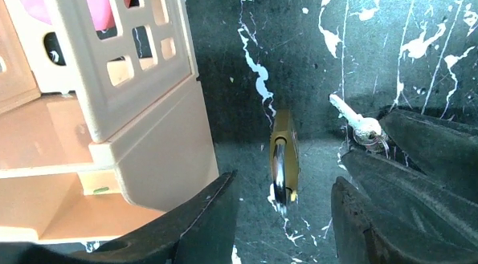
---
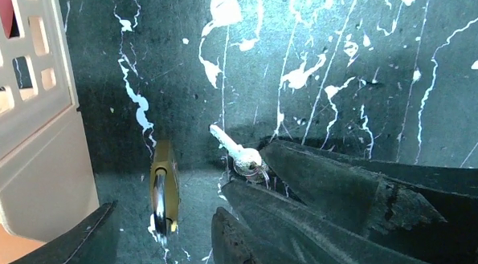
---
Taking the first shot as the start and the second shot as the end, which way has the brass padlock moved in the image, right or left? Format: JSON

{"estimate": "left"}

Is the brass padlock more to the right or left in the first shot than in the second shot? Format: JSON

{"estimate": "right"}

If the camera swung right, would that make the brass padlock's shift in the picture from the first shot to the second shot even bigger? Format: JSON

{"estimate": "yes"}

